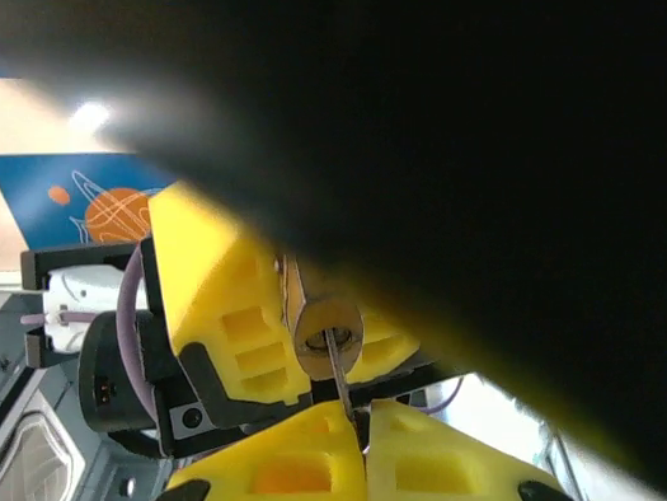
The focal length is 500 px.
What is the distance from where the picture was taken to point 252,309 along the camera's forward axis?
9.9cm

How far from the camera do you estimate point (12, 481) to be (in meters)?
2.180

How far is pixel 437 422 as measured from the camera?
78mm

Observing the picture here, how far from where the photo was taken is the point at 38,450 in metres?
2.335

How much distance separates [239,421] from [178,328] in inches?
1.64

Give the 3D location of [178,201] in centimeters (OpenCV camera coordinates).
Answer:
(-2.9, -0.9, 9.5)

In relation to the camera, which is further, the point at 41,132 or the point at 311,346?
the point at 41,132

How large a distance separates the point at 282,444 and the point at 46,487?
9.402 feet

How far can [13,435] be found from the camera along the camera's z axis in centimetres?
218.7

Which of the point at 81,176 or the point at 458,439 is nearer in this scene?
the point at 458,439

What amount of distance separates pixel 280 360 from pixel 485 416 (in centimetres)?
41.4

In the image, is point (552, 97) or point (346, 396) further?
point (346, 396)

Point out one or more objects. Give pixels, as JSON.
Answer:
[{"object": "key", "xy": [338, 379]}]

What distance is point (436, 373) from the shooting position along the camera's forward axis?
147mm

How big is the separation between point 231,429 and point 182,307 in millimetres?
76

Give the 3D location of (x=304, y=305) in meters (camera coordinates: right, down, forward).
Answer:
(-0.005, 0.009, 0.082)

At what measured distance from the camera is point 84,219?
768mm

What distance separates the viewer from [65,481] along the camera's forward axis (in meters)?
2.496
